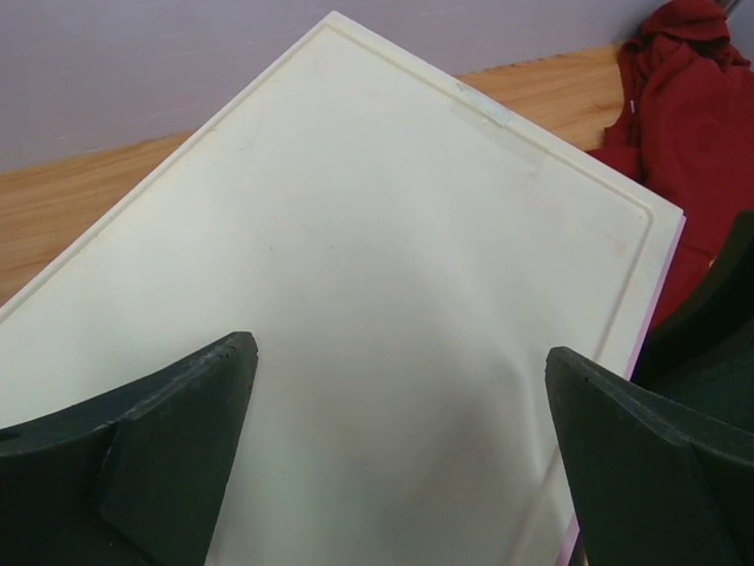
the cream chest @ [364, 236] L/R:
left
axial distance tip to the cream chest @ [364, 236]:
4.5cm
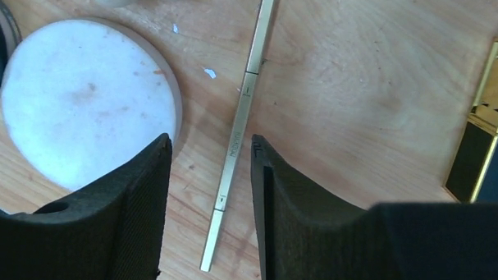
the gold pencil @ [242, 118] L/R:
right
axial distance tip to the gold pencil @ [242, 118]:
2.1cm
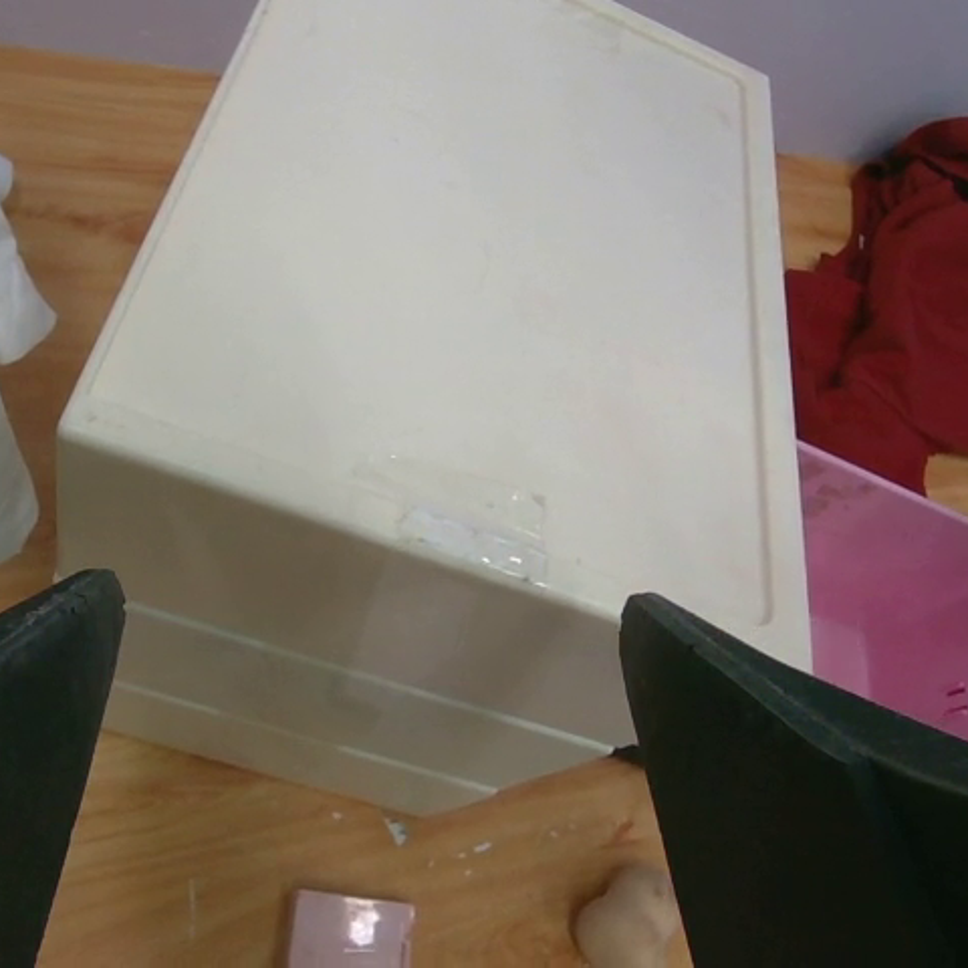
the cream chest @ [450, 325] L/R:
right
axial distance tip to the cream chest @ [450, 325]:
8.4cm
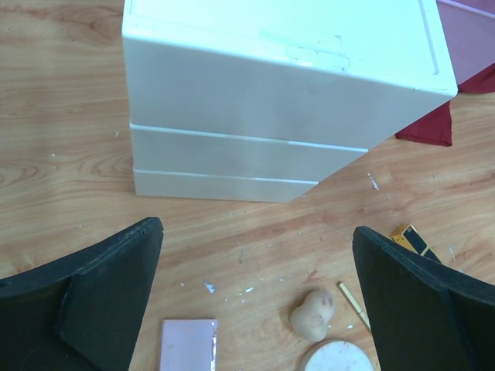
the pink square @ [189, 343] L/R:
left
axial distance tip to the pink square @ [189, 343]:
0.6cm
